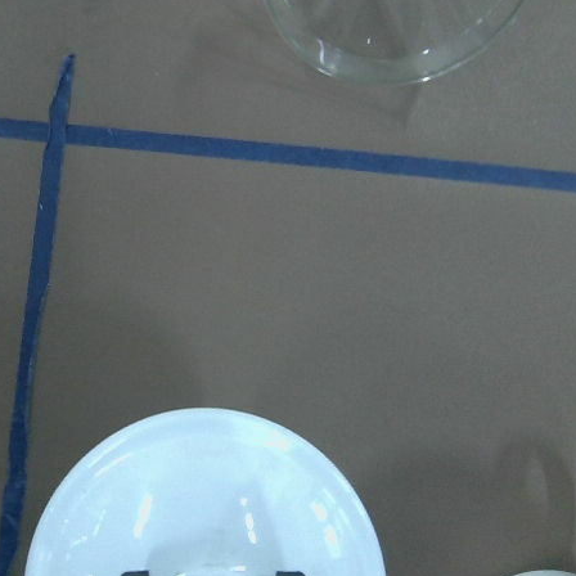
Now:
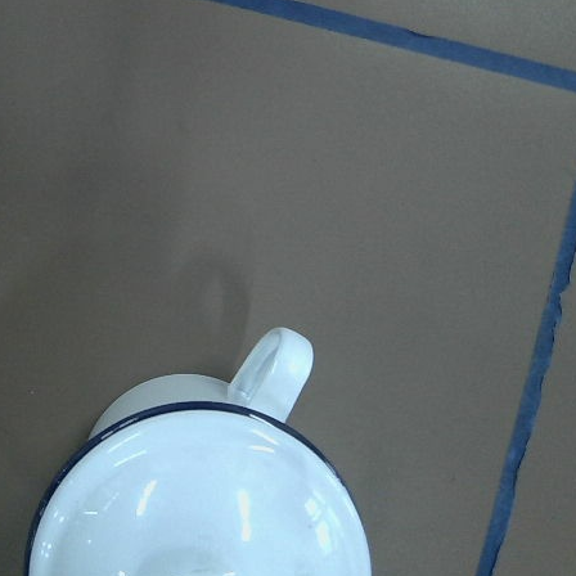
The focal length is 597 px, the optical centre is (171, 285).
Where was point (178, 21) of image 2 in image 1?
[443, 206]
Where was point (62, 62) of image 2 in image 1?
[338, 262]
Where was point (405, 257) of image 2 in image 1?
out of view
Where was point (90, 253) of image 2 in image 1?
[402, 454]
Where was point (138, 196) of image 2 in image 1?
[438, 385]
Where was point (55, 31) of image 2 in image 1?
[327, 233]
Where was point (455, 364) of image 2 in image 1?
out of view
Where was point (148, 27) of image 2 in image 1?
[416, 216]
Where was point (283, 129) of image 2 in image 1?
[567, 296]
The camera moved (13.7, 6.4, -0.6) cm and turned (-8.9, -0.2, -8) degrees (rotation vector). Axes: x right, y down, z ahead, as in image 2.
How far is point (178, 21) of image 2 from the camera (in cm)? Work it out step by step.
Match in image 1: (443, 206)
Lens distortion: small
With the camera's turn undone = (443, 206) rotated by (8.9, 0.2, 8) degrees = (468, 150)
Disparity in x = 468 − 178 = 290 px
Pixels from centre = 468 − 171 = 297 px
Depth = (focal length × move right − pixels from centre × move ahead) / disparity = (597 × 13.7 − 297 × (-0.6)) / 290 = (8178.9 − (-178.2)) / 290 = 8357.1 / 290 = 28.8 cm
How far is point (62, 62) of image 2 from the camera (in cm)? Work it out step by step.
Match in image 1: (338, 262)
Lens distortion: small
With the camera's turn undone = (338, 262) rotated by (8.9, 0.2, 8) degrees = (351, 192)
Disparity in x = 351 − 62 = 289 px
Pixels from centre = 351 − 171 = 180 px
Depth = (focal length × move right − pixels from centre × move ahead) / disparity = (597 × 13.7 − 180 × (-0.6)) / 289 = (8178.9 − (-108)) / 289 = 8286.9 / 289 = 28.7 cm
